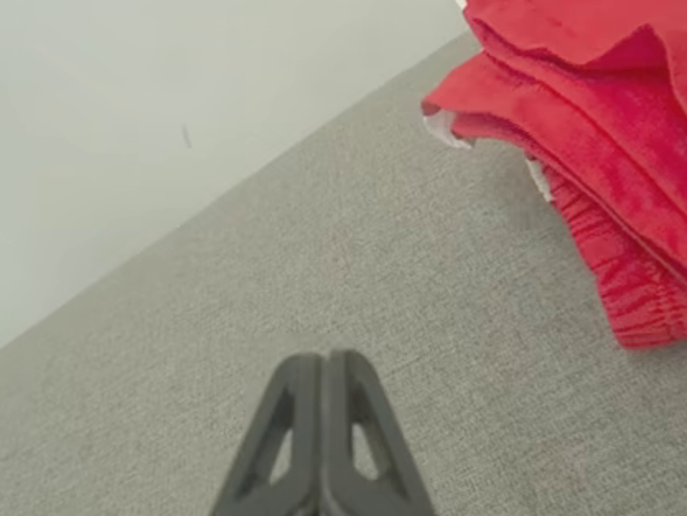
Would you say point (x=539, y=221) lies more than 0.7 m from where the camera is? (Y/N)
N

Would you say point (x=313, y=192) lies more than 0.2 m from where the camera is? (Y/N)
Y

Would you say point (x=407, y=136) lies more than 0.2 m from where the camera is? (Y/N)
Y

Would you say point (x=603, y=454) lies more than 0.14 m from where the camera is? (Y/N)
Y

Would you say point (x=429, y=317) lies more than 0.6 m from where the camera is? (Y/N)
N

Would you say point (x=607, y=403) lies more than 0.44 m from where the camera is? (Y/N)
N

